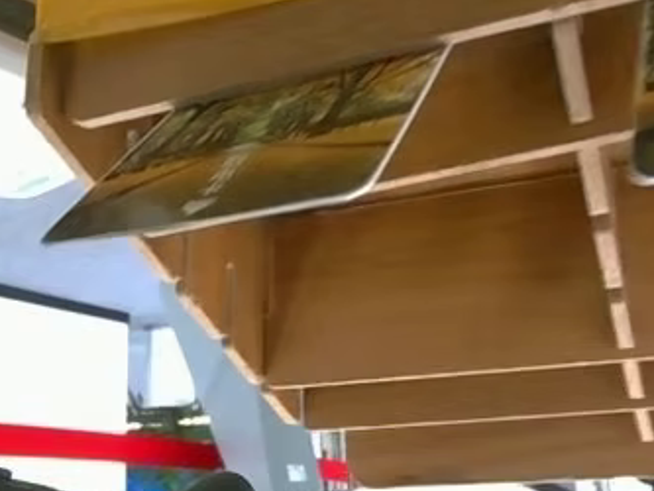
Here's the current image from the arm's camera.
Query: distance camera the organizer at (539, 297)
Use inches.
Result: 8.9 in
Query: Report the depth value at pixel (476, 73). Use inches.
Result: 6.9 in
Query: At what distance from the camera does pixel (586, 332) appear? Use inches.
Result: 8.5 in
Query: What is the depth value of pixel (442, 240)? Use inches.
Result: 9.6 in
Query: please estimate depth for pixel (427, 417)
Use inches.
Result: 9.9 in
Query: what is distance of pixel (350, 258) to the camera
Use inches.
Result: 9.9 in
